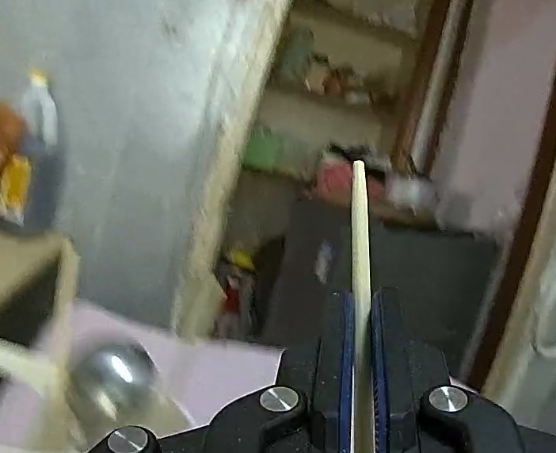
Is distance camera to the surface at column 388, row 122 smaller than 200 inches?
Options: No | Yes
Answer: Yes
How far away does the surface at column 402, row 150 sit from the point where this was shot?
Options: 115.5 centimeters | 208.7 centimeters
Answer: 208.7 centimeters
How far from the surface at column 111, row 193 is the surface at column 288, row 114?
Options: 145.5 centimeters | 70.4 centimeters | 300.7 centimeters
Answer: 145.5 centimeters
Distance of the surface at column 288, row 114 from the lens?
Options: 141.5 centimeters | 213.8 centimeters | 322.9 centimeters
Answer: 213.8 centimeters
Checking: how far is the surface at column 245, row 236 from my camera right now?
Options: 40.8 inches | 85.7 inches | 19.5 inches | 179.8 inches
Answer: 85.7 inches
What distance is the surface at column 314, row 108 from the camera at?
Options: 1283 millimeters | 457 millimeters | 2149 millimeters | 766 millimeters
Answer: 2149 millimeters
